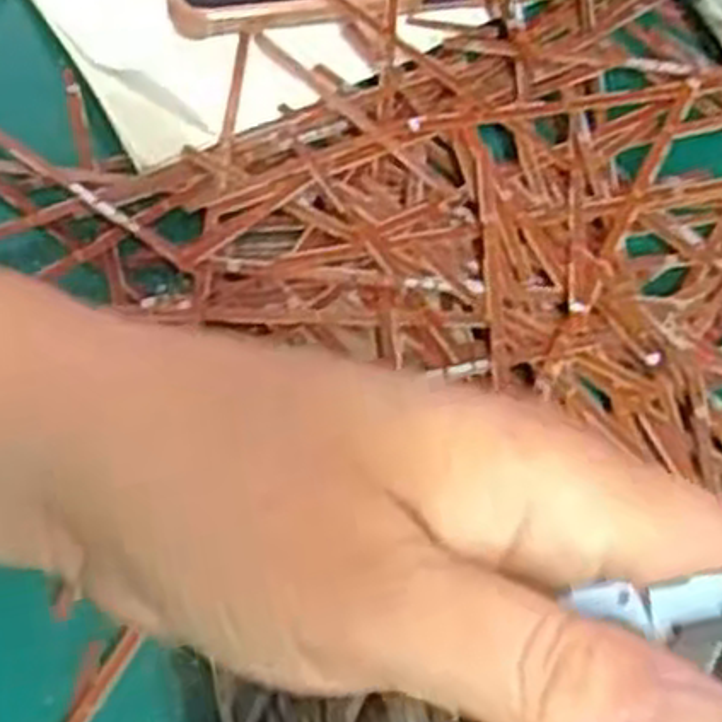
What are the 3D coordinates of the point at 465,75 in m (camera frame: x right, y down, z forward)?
(0.033, -0.091, 0.391)

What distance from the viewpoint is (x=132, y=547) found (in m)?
0.200

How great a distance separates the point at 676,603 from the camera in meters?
0.199

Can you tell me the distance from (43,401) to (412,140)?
0.195m

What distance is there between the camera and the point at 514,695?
0.184 meters

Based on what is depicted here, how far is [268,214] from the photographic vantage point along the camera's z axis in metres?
0.353

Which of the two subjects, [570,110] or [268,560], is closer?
[268,560]

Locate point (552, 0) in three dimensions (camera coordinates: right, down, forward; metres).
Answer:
(0.065, -0.121, 0.411)

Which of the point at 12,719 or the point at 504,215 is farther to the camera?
the point at 504,215

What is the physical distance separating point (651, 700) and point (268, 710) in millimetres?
67

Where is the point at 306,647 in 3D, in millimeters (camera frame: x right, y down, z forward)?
(-8, 42, 189)

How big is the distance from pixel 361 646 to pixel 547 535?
0.035 m

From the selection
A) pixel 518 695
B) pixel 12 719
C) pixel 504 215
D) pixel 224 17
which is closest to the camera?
pixel 518 695

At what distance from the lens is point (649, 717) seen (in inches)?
7.11

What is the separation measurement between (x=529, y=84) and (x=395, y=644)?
0.247 m

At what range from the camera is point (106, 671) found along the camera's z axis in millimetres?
306

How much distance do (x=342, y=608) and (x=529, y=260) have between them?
0.617 ft

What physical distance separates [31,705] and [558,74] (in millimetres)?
245

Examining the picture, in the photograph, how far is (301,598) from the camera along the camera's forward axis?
0.187 m

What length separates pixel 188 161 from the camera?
1.184 feet

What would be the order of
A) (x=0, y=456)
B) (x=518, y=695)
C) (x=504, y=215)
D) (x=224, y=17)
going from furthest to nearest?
(x=224, y=17), (x=504, y=215), (x=0, y=456), (x=518, y=695)

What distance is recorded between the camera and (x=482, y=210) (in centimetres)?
34.9
